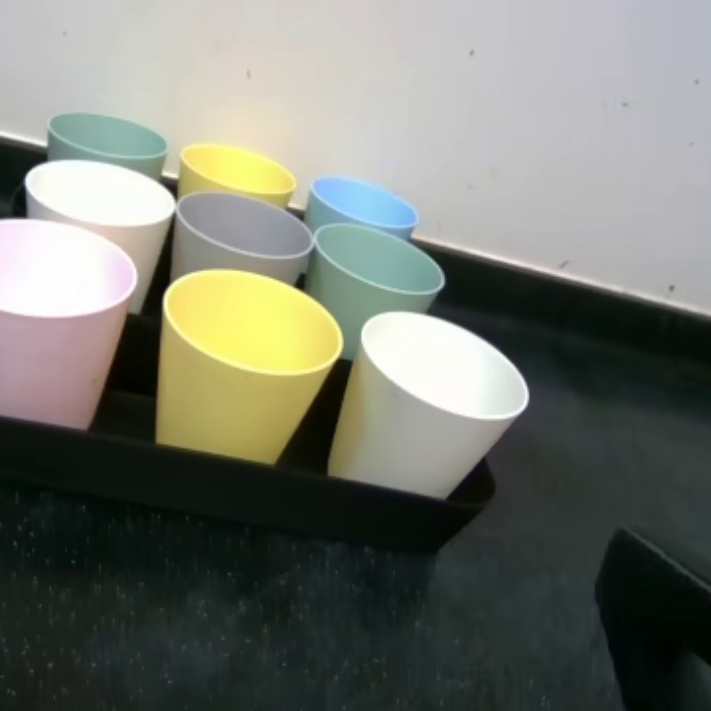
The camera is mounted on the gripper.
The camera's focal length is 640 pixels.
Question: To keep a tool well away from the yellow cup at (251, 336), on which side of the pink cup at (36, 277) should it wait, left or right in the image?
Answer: left

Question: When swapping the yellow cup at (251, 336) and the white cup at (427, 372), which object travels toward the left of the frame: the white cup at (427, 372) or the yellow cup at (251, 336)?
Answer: the white cup

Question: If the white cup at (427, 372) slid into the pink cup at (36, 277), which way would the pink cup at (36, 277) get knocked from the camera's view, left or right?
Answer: left

